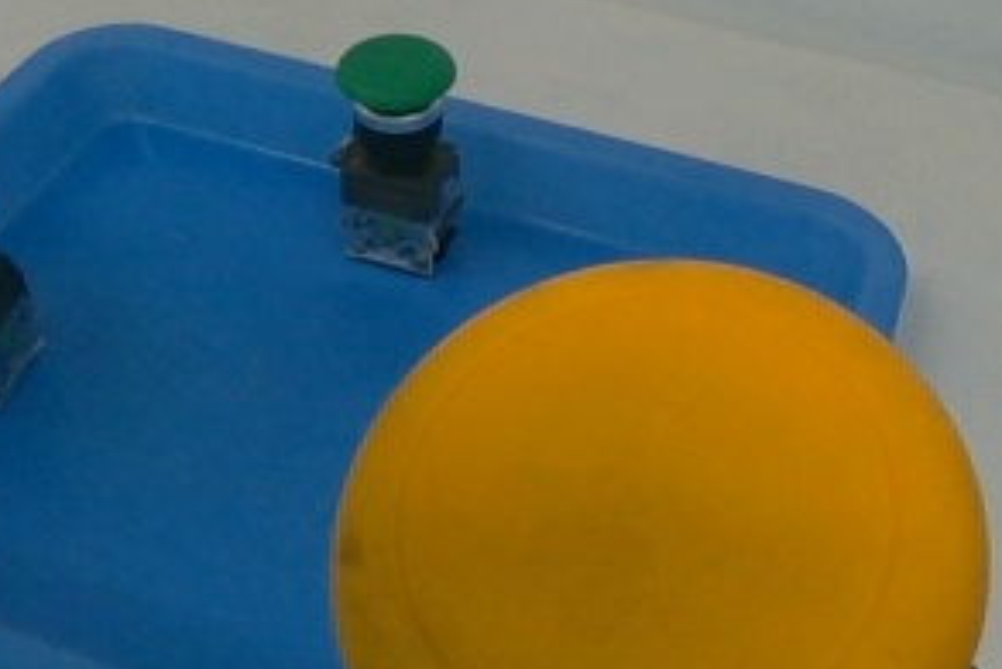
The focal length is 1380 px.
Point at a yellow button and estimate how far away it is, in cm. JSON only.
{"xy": [660, 564], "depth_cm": 7.0}
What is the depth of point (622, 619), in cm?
6.9
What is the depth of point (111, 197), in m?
0.489
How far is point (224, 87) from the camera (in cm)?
50.1
